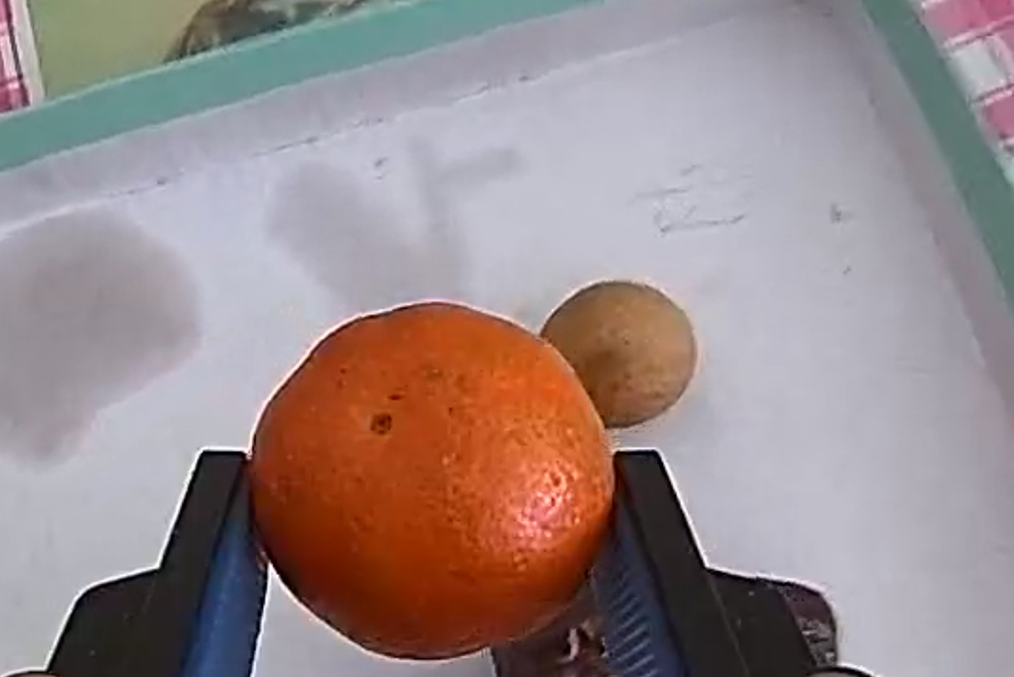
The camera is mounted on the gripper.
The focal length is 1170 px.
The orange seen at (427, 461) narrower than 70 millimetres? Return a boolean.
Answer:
true
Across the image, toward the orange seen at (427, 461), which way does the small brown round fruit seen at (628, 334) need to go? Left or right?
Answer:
left
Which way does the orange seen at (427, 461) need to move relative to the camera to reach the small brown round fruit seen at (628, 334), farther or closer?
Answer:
farther
